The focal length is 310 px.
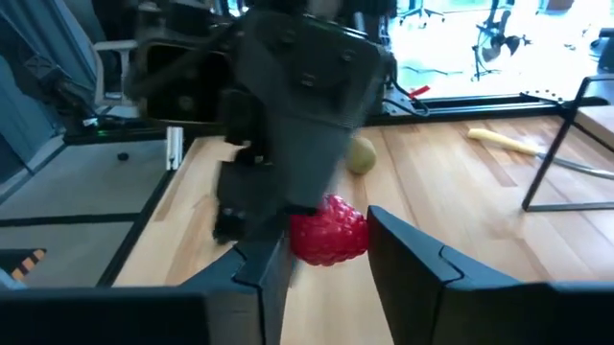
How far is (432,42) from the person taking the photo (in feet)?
10.964

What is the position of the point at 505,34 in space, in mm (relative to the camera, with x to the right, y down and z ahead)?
(1739, -1187, 2691)

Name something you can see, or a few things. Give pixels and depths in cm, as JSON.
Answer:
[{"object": "red raspberry-like fruit", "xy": [327, 231], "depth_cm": 9.9}, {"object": "kiwi-like fruit", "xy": [362, 154], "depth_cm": 48.3}]

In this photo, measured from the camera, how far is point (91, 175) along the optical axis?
2.115 metres

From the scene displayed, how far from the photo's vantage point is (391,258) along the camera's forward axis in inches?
3.35

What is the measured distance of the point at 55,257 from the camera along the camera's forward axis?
154.4cm

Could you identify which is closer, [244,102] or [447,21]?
[244,102]

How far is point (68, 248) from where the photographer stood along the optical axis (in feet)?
5.200

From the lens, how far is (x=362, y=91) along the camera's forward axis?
0.121 meters

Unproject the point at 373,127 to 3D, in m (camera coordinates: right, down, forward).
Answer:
(0.136, -0.084, 0.618)

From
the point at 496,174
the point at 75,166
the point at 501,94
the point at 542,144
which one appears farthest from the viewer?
the point at 75,166

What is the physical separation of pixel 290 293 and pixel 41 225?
6.684 ft

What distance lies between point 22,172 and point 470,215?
274.5cm

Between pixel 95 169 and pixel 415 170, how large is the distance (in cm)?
235.1

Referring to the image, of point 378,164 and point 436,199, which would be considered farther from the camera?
point 378,164

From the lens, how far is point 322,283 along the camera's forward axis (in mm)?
348

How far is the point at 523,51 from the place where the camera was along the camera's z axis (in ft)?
9.519

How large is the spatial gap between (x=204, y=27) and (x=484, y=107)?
613 millimetres
